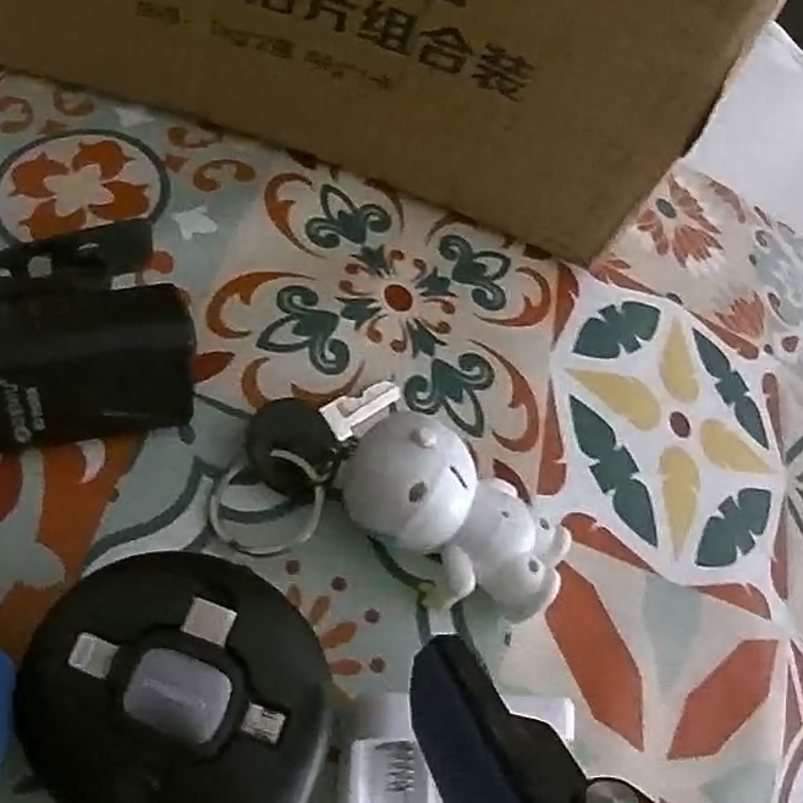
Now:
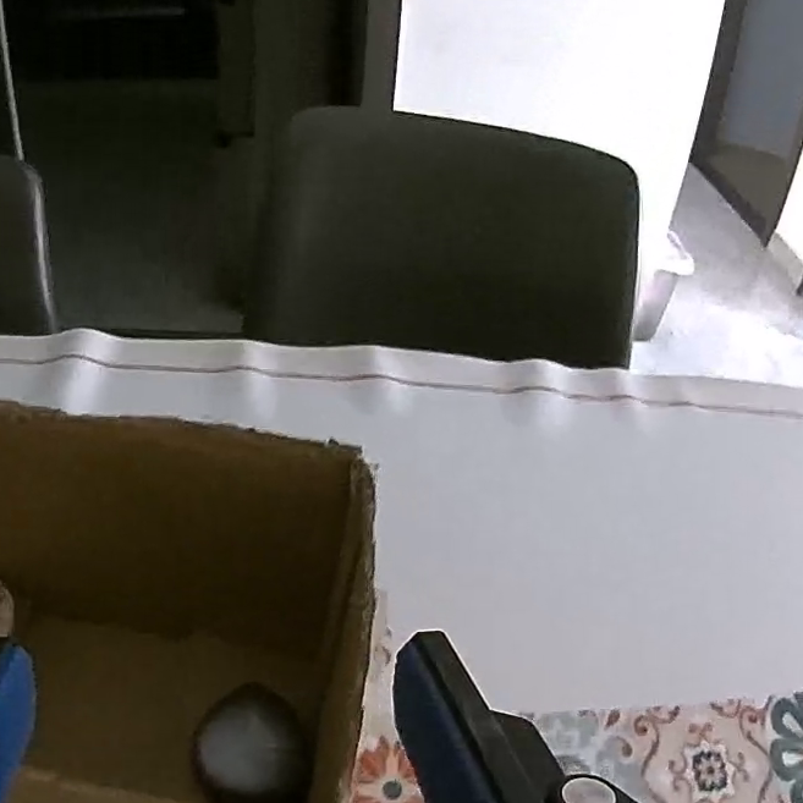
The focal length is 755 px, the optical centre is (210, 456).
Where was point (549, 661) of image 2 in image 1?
[801, 202]
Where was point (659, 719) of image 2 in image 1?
out of view
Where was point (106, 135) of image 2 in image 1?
out of view
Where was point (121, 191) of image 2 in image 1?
out of view
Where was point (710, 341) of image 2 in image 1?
out of view
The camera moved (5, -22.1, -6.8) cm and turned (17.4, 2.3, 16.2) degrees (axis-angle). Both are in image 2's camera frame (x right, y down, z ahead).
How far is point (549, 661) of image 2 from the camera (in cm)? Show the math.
In image 1: (801, 202)
Lens distortion: too large to triangulate
Estimated depth ≈ 37.6 cm
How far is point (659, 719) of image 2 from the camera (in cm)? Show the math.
In image 1: out of view, so can't triangulate
Estimated depth ≈ 34.3 cm
